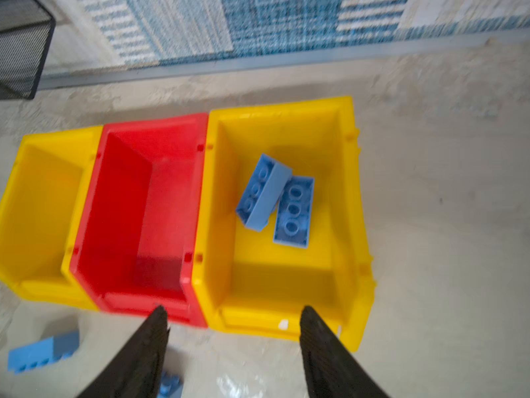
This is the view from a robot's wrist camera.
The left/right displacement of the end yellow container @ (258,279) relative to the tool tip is 0.024 m right.
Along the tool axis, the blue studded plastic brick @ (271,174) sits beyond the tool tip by 0.126 m.
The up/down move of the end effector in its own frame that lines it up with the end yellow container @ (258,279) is 0.083 m down.
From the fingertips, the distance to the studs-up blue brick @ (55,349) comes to 0.267 m.
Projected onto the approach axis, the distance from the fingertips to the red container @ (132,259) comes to 0.142 m.
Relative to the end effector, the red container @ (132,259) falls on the left.
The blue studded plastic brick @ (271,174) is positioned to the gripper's right.
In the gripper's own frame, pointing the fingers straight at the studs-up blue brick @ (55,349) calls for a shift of 0.196 m left and 0.160 m down.
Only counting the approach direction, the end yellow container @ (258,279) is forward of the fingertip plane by 0.105 m.
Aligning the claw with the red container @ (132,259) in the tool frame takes 0.121 m left and 0.091 m down.
